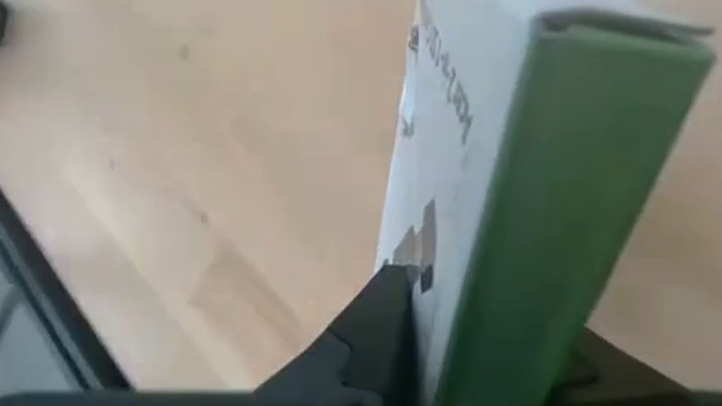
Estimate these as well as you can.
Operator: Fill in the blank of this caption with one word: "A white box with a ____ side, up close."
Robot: Green
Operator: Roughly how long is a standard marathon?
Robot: A standard marathon is about 42.2 kilometres long.
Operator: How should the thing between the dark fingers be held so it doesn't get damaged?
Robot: Grip it gently but firmly by its sides so it isn't crushed.
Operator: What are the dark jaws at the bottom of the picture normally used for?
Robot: They are used for gripping and picking up objects.
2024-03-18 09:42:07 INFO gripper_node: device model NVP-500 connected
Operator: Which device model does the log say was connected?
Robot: NVP-500
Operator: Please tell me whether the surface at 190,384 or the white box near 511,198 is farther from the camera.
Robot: The surface at 190,384.
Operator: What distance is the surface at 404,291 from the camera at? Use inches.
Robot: ~3.6 inches.
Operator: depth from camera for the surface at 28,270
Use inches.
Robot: ~11.3 inches.
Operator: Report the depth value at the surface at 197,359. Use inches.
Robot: ~8.8 inches.
